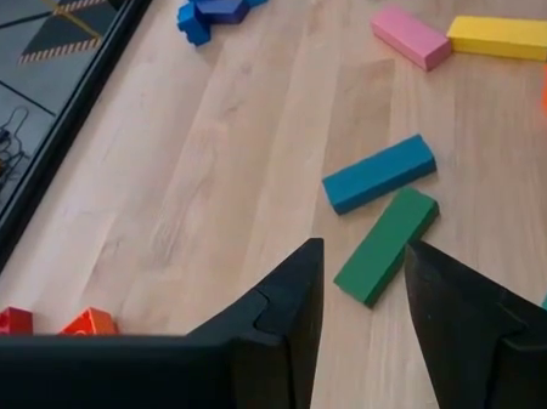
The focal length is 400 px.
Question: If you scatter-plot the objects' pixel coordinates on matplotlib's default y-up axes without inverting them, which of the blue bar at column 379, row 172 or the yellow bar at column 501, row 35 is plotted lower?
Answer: the yellow bar

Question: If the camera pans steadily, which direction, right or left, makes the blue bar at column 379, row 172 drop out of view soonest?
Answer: left

